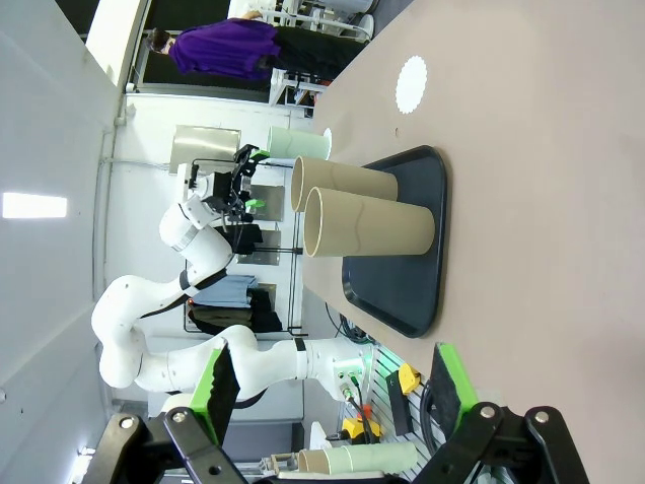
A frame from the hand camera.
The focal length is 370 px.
Query: Estimate how far from the lens pixel <356, 338> is. In inches, please. Roughly is fine. Answer in JSON.
Result: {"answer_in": 39}
Query: How far away from the viewer does pixel <351, 296> sit, in inches? Roughly is fine. Answer in JSON.
Result: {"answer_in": 28}
Query: How far back from the lens is pixel <526, 291>, in inches? Roughly is fine. Answer in JSON.
Result: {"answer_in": 12}
Query: Is pixel <460, 265> or is pixel <143, 226> the farther one from the camera? Answer in JSON.
Result: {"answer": "pixel <143, 226>"}
